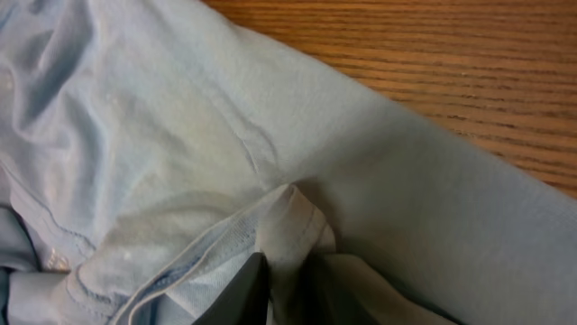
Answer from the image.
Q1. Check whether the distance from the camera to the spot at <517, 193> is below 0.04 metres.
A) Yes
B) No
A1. B

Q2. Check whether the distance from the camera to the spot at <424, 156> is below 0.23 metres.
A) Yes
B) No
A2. A

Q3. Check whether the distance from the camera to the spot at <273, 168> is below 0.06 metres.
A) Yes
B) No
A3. B

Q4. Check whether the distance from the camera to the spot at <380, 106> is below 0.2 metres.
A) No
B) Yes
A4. B

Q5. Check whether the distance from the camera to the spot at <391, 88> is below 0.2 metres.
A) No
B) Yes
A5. B

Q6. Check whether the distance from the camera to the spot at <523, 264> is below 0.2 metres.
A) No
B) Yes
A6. B

